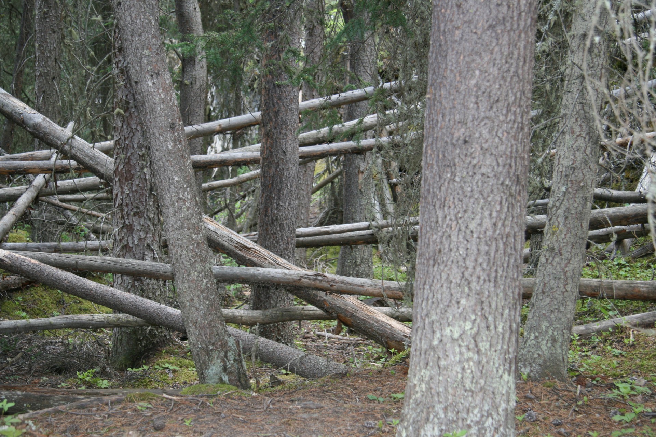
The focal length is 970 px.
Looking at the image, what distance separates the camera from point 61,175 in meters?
17.0

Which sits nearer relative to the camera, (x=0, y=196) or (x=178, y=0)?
(x=0, y=196)

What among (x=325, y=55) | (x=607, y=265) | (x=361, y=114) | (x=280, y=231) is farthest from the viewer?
(x=361, y=114)

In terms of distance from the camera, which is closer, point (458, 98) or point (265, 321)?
point (458, 98)

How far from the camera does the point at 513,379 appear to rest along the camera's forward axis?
5621 mm

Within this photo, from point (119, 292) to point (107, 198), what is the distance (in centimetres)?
486

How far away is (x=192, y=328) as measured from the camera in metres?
8.27

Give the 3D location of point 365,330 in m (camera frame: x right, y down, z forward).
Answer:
(0.42, 1.28, 11.00)

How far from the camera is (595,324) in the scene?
11.7m

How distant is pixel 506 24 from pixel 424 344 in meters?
1.90

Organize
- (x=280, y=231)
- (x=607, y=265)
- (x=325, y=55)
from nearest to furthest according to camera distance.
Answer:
(x=325, y=55), (x=280, y=231), (x=607, y=265)

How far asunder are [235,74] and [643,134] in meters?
7.56

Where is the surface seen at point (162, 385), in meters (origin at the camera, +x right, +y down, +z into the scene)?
(-1.79, 1.82, 10.48)

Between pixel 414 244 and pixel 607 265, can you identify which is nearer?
pixel 414 244

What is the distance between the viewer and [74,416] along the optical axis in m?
6.82

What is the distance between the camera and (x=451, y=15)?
18.0 feet

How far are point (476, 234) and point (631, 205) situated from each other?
811cm

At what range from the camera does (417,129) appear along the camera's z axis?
9.53 meters

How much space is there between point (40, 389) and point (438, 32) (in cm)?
478

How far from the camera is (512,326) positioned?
5.56 m

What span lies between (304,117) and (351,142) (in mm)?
4126

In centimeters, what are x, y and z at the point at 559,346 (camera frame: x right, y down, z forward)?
(198, 109, 823)

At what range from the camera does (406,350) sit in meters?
10.3
